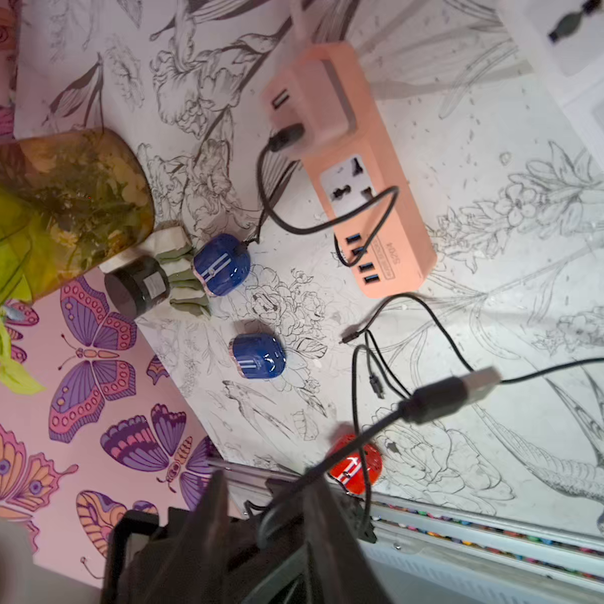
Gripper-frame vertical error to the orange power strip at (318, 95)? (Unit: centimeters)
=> Up by 9.6 cm
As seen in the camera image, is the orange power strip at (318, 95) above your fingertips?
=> Yes
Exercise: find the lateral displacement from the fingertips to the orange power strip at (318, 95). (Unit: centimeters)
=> Right by 2.7 cm
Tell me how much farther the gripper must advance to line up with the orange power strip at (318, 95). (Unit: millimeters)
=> 145 mm
